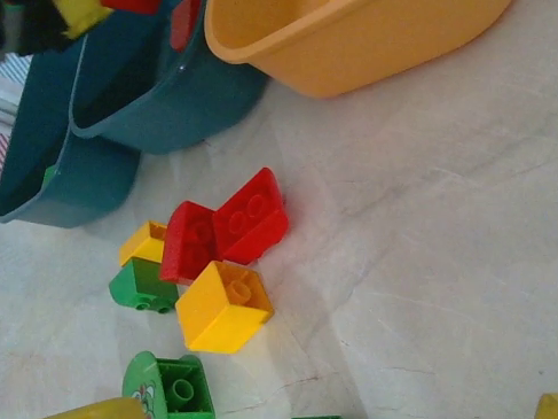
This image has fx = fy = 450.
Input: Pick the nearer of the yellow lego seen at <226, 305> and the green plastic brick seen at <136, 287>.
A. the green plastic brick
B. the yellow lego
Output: B
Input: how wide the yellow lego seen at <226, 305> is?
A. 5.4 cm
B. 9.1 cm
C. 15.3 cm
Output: A
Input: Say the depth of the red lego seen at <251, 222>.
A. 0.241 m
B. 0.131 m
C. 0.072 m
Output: A
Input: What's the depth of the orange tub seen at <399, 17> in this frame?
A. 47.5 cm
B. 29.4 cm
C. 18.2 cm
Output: C
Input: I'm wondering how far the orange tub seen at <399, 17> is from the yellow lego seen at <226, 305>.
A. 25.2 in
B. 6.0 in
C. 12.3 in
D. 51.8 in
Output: B
